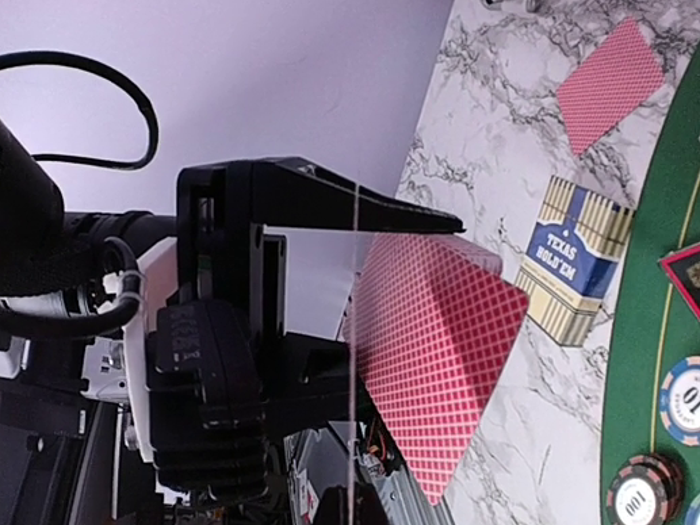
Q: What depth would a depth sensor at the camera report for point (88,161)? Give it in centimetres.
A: I'd say 24.6 centimeters.
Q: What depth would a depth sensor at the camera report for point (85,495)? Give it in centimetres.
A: I'd say 394.8 centimeters.
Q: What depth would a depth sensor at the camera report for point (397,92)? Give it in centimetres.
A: I'd say 58.7 centimeters.
